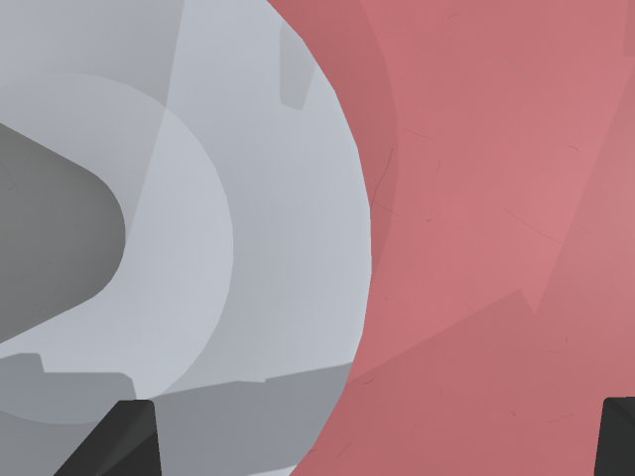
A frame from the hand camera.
How far does the camera sit from the plate at (204, 232) in cm? A rough figure will do. Just the number.

14

How far back from the lens is point (626, 367) in cm? A rough figure will do. Just the number.

13

What depth does the camera see point (265, 115) at in cm? A rough figure will do. Just the number.

13

Please give distance of point (432, 416) from the plate at (204, 232). In cm, please. A rough figure will do. Just the number.

11

Compute the norm of the vector from point (265, 115) to point (293, 112). In cm, please. A rough figure will do. Just the number.

1

